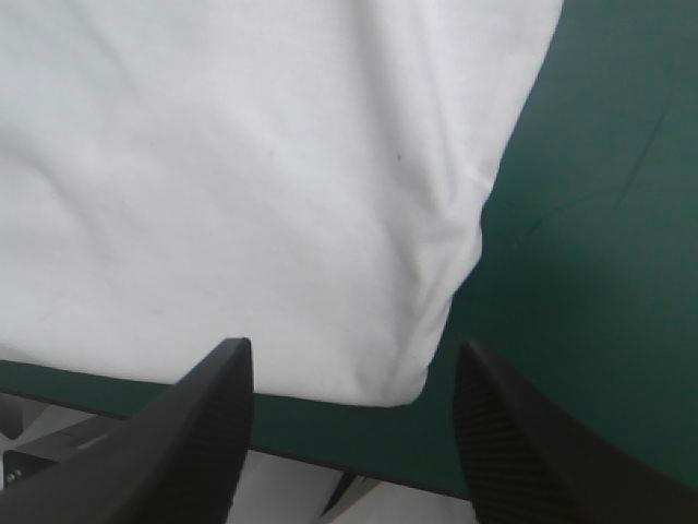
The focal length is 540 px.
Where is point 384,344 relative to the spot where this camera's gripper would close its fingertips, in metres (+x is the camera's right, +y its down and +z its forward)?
(0.012, 0.008, 0.081)

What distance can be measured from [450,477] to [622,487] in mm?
151

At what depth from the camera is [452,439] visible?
0.204 meters

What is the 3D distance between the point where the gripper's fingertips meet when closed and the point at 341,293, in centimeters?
8.5

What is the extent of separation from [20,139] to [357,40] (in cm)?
14.8

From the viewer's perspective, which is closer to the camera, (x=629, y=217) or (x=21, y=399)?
(x=629, y=217)

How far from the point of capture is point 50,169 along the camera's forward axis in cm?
22.8

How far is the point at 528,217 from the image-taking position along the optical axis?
0.186 meters

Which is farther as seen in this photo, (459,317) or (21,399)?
(21,399)

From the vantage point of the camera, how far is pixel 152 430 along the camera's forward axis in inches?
3.19

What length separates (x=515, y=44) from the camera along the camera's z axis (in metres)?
0.178

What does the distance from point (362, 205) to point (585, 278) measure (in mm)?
81

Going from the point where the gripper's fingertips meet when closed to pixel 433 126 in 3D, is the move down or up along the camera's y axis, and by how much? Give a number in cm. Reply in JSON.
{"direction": "up", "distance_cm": 7.0}

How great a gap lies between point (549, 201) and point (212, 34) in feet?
0.438

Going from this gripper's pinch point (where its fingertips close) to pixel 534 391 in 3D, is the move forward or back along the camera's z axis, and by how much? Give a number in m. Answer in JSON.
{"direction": "back", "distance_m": 0.026}

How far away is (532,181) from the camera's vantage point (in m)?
0.185

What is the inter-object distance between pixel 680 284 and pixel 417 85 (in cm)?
10.8

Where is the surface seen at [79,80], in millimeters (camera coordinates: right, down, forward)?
(-106, -62, 215)

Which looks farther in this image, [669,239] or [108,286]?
[108,286]

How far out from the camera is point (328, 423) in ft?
0.706

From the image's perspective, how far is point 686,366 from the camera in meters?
0.180

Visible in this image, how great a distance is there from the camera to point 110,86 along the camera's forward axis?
0.698ft

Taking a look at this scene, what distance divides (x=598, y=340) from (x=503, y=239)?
47 mm

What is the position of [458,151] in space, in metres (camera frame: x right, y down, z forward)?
(0.038, -0.029, 0.185)

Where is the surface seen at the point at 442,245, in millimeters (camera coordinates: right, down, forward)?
(33, 3, 191)
